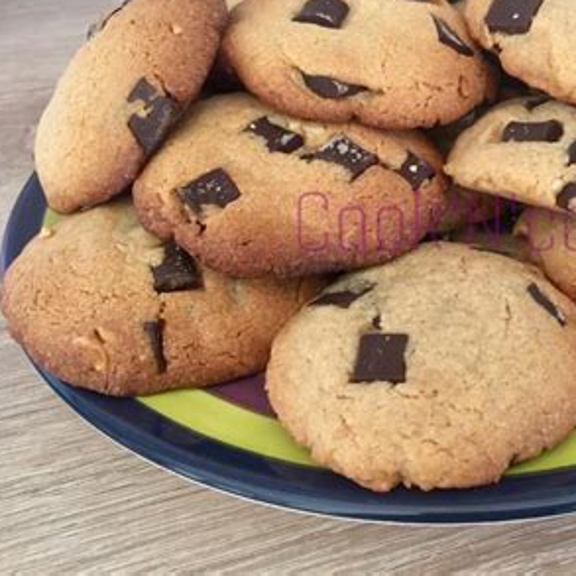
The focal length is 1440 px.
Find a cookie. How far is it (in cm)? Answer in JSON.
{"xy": [433, 368], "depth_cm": 37.5}
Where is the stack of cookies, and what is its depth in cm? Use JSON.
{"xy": [386, 183], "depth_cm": 41.6}
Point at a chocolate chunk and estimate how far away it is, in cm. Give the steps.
Position in the image: (345, 156)
Edges: (305, 156), (378, 162)
Size in the image = √((378 - 305)² + (162 - 156)²) = 73 px
Real size ≈ 2.1 cm
Distance = focal length × real size / size in the image = 1440 × 2.1 / 73 = 41.4 cm
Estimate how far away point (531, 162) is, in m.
0.406
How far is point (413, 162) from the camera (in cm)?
42.6
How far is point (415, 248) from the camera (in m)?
0.419
